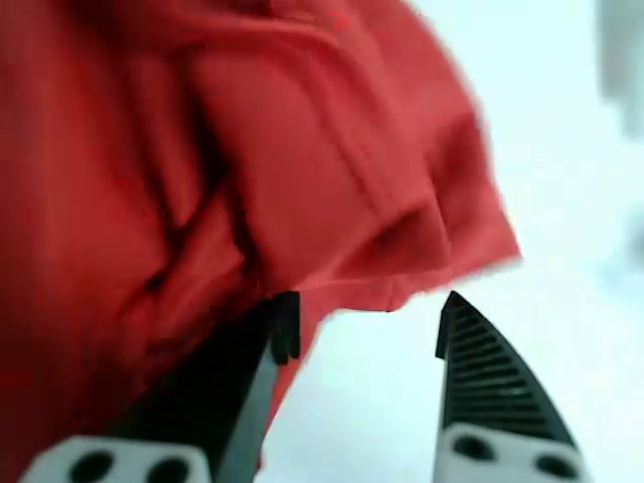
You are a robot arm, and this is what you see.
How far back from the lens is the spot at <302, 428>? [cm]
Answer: Maybe 17.9 centimeters.
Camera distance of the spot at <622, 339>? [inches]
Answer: It's about 6.3 inches away.
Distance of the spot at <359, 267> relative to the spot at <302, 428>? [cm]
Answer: Close to 8.3 centimeters.
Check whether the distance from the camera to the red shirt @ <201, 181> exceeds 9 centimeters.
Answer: Yes.
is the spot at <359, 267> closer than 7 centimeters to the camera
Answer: No.
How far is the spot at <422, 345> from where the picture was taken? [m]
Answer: That's 0.164 meters.
